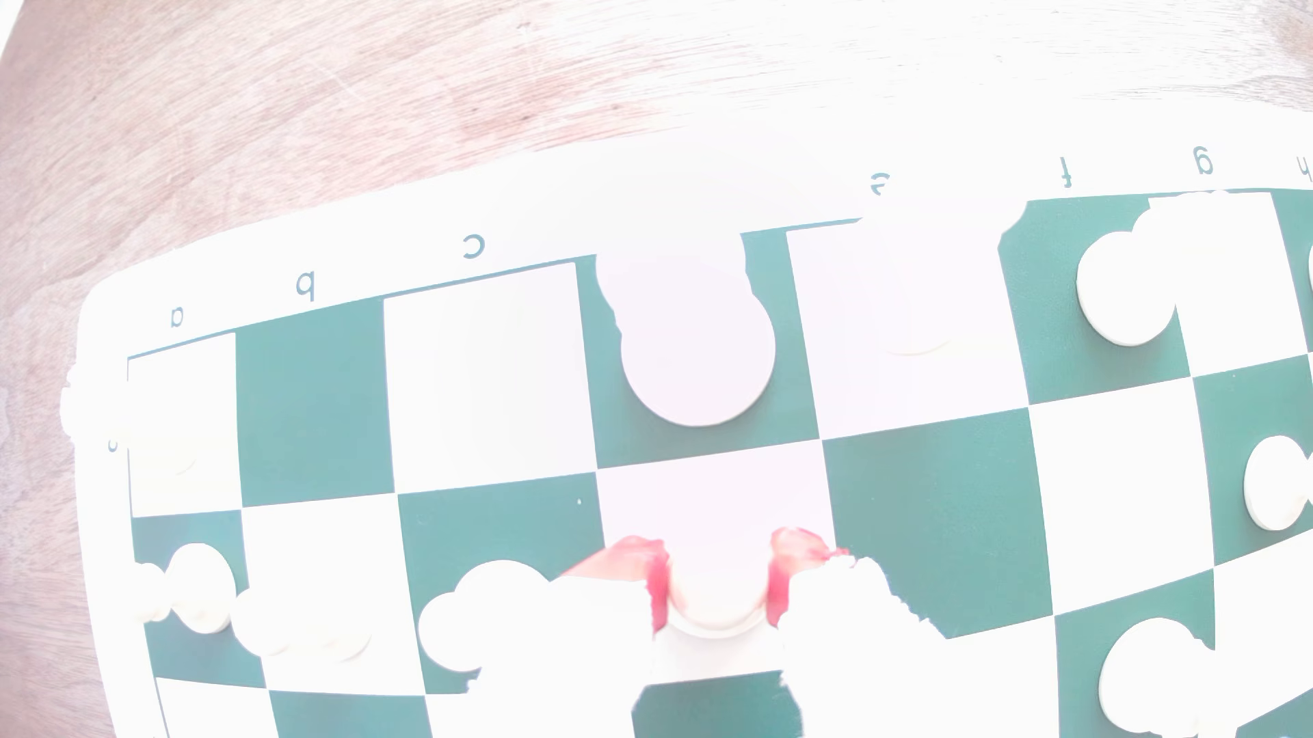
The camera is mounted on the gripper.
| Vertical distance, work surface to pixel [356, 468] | 0 centimeters |
